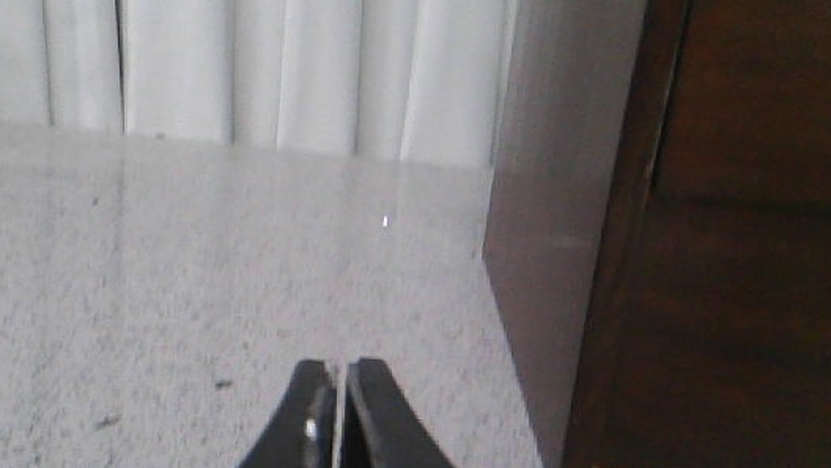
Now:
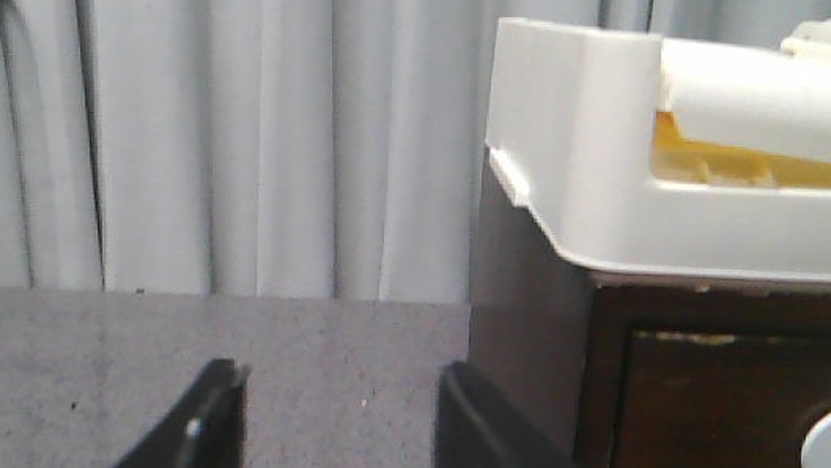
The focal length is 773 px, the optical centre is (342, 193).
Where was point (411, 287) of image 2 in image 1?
[433, 148]
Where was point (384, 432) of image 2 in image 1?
[405, 241]
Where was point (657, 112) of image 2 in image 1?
out of view
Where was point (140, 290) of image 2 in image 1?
[160, 135]
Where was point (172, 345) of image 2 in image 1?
[192, 173]
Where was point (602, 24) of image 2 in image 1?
out of view
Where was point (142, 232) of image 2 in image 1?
[164, 75]
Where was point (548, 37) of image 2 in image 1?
out of view
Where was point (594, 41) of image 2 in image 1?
out of view
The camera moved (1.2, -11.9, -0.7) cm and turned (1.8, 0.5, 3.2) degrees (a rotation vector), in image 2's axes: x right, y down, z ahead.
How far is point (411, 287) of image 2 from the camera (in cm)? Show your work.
Match in image 1: (433, 148)
Lens distortion: small
With the camera's turn undone = (433, 148) rotated by (-1.8, -0.5, -3.2) degrees = (424, 168)
Parallax in y = 168 - 287 = -119 px
Pixels from centre = 168 - 193 = -25 px
Depth = (focal length * move down - pixels from centre * move ahead) / parallax = (773 * (-11.9) - (-25) * (-0.7)) / (-119) = (-9198.7 - 17.5) / (-119) = -9216.2 / (-119) = 77.4 cm
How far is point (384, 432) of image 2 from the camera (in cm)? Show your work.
Match in image 1: (405, 241)
Lens distortion: small
With the camera's turn undone = (405, 241) rotated by (-1.8, -0.5, -3.2) degrees = (402, 262)
Parallax in y = 262 - 432 = -170 px
Pixels from centre = 262 - 193 = 69 px
Depth = (focal length * move down - pixels from centre * move ahead) / parallax = (773 * (-11.9) - 69 * (-0.7)) / (-170) = (-9198.7 - (-48.3)) / (-170) = -9150.4 / (-170) = 53.8 cm
